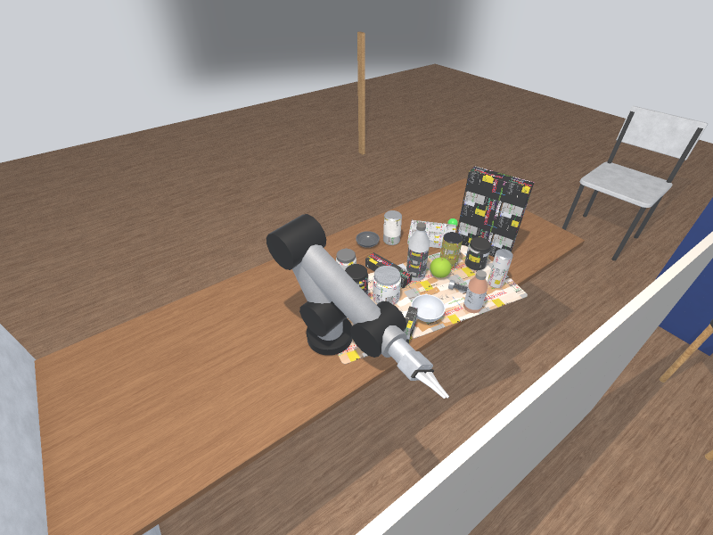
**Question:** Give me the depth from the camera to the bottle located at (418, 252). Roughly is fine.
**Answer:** I'd estimate 1.2 metres.

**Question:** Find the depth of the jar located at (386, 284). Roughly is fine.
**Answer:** It's roughly 1.2 metres from the lens.

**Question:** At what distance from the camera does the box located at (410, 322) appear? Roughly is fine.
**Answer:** About 1.1 metres.

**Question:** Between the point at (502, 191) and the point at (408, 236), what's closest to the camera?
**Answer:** the point at (502, 191)

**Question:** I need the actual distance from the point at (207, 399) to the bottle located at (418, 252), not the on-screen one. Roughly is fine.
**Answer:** Roughly 0.8 metres.

